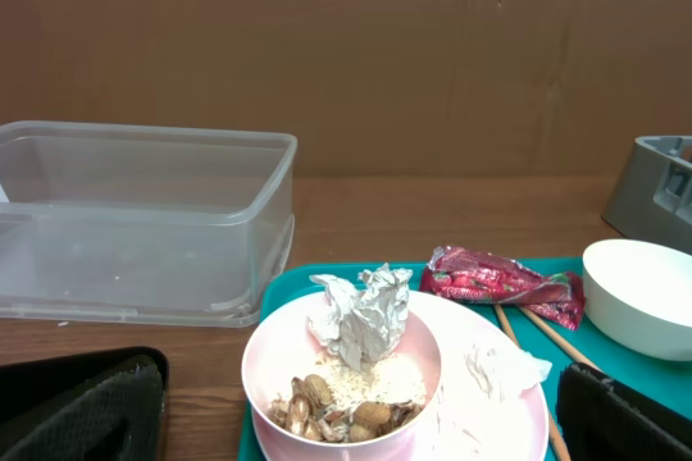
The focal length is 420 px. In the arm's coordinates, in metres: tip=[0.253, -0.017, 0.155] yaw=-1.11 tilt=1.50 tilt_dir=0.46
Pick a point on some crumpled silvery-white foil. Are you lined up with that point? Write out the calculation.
Crumpled silvery-white foil: at (363, 314)
Spot straight below the gripper: below the image
Gap right in the image ≈ 0.007 m
Gap up in the image ≈ 0.128 m
Image right, in the arm's axes = (cos(yaw), sin(yaw)) = (cos(-1.11), sin(-1.11)) = (0.445, -0.896)
Image up, in the arm's axes = (-sin(yaw), cos(yaw)) = (0.896, 0.445)
Move = gap right × image right + gap up × image up = 0.007 × (0.445, -0.896) + 0.128 × (0.896, 0.445) = (0.118, 0.051) m
Goal = tip + move = (0.253, -0.017) + (0.118, 0.051) = (0.371, 0.034) m
Distance to move = √(0.118² + 0.051²) = 0.129 m
Lined up (within 0.02 m)? 0.129 ≥ 0.02, so no
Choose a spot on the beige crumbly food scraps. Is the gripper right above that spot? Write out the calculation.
Beige crumbly food scraps: at (341, 410)
Spot straight below the gripper: below the image
Gap right in the image ≈ -0.004 m
Gap up in the image ≈ 0.090 m
Image right, in the arm's axes = (cos(yaw), sin(yaw)) = (cos(-1.11), sin(-1.11)) = (0.445, -0.896)
Image up, in the arm's axes = (-sin(yaw), cos(yaw)) = (0.896, 0.445)
Move = gap right × image right + gap up × image up = -0.004 × (0.445, -0.896) + 0.090 × (0.896, 0.445) = (0.079, 0.044) m
Goal = tip + move = (0.253, -0.017) + (0.079, 0.044) = (0.332, 0.027) m
Distance to move = √(0.079² + 0.044²) = 0.090 m
Lined up (within 0.02 m)? 0.090 ≥ 0.02, so no
